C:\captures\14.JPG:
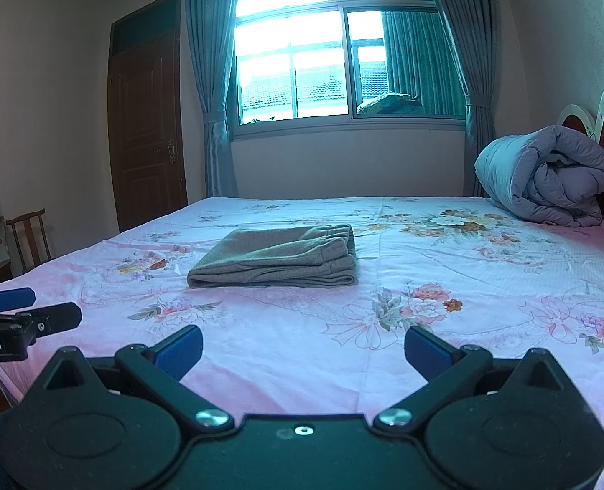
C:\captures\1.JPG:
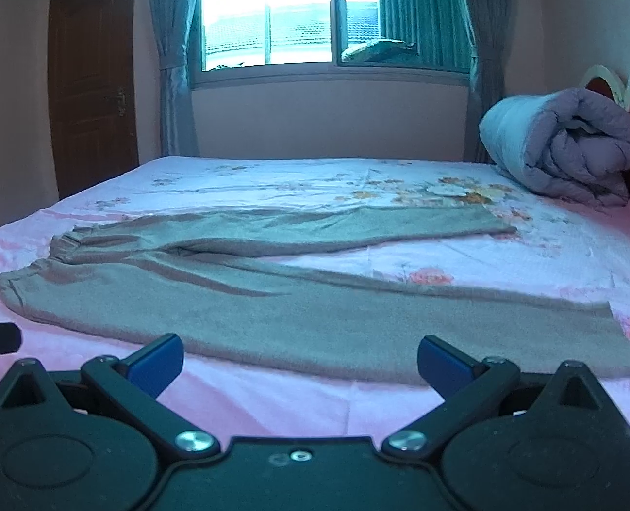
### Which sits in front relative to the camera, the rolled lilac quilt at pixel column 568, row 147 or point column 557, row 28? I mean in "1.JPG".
the rolled lilac quilt at pixel column 568, row 147

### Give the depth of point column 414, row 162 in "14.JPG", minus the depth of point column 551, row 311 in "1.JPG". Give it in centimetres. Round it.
145 cm

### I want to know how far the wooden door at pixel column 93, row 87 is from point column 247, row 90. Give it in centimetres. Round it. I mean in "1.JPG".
110 cm

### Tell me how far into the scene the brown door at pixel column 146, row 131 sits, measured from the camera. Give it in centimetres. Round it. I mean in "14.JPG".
216 cm

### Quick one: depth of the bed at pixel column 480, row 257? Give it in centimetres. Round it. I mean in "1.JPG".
51 cm

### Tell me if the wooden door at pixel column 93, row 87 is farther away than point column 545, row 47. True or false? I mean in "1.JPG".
true

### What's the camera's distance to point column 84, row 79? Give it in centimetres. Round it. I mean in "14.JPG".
192 cm

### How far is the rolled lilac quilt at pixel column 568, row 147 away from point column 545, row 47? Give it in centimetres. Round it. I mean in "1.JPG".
122 cm

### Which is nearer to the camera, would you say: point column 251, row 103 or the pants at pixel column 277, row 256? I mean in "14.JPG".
the pants at pixel column 277, row 256

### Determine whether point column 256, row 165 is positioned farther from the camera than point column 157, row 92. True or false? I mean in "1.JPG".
false

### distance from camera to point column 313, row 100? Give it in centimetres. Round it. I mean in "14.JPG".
199 cm

